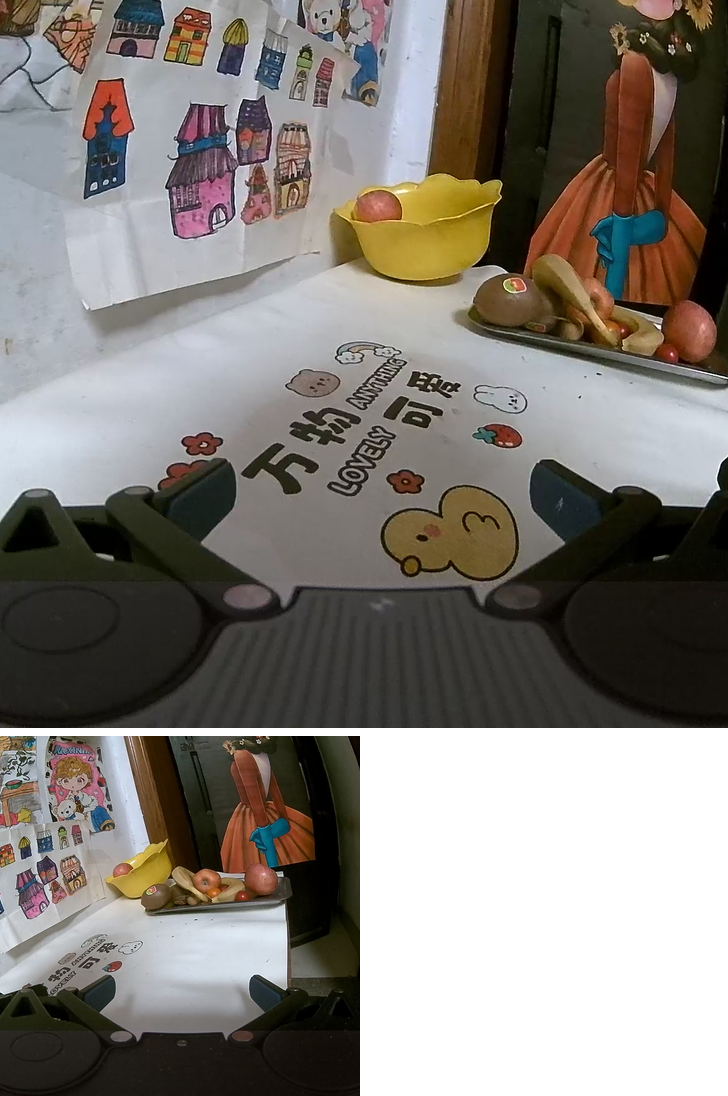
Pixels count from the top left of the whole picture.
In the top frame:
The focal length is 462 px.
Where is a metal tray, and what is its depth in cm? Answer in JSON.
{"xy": [597, 350], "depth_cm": 39.4}
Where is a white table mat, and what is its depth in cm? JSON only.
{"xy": [318, 356], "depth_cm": 34.9}
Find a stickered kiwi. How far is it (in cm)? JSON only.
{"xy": [508, 301], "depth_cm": 40.8}
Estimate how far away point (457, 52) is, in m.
0.628
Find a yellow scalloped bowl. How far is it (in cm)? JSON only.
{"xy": [421, 232], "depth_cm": 50.9}
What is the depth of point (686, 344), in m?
0.406
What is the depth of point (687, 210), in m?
1.004
